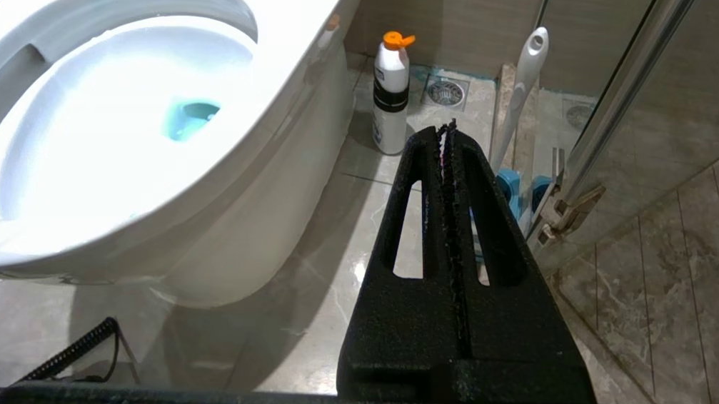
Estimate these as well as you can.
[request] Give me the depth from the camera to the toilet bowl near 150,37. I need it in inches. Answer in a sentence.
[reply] The toilet bowl near 150,37 appears at a camera distance of 25.5 inches.
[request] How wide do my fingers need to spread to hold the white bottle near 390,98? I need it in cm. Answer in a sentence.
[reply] To grasp the white bottle near 390,98, the gripper must open about 6.4 centimeters.
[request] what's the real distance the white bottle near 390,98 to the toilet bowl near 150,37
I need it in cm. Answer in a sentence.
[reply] The Euclidean distance from the white bottle near 390,98 to the toilet bowl near 150,37 measures 38.6 centimeters.
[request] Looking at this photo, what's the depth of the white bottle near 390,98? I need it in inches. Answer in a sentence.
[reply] Measured from the camera, the white bottle near 390,98 is 32.4 inches away.
